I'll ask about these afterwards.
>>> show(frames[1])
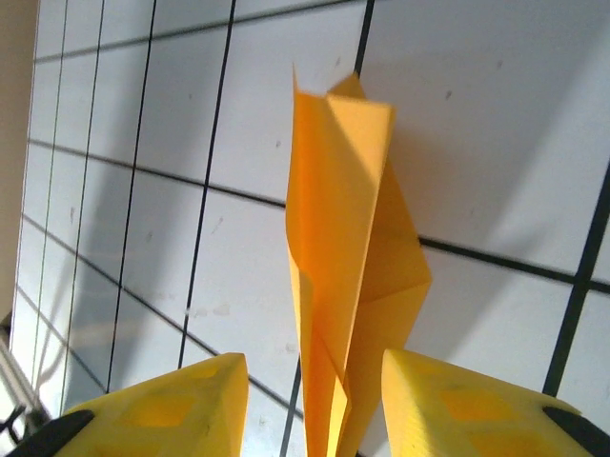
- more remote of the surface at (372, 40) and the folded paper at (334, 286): surface at (372, 40)
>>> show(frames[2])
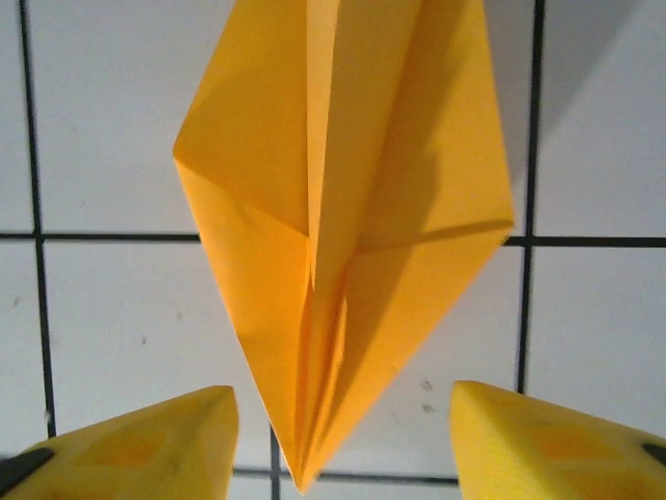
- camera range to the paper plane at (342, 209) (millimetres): 135
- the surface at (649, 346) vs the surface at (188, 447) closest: surface at (188, 447)
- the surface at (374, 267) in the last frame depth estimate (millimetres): 148
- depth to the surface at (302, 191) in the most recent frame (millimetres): 149
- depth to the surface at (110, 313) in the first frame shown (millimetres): 329
